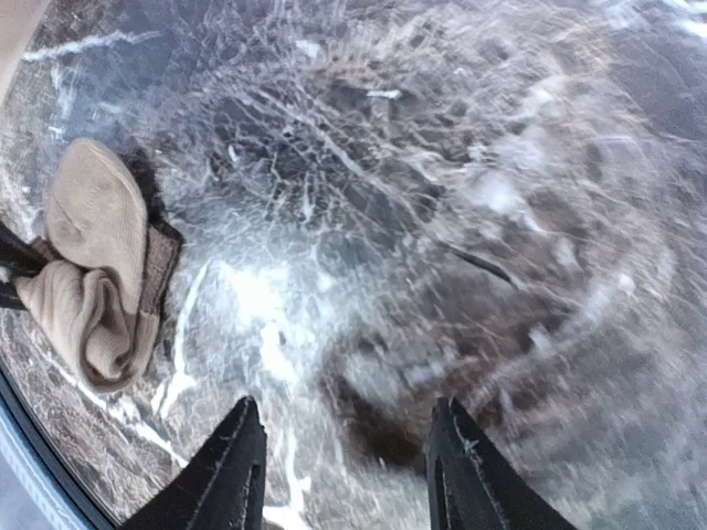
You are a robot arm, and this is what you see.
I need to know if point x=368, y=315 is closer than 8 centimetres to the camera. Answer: no
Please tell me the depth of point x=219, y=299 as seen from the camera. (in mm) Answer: 119
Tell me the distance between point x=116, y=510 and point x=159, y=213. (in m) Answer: 0.178
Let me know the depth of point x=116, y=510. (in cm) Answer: 16.2
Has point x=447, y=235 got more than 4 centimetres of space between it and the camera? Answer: yes
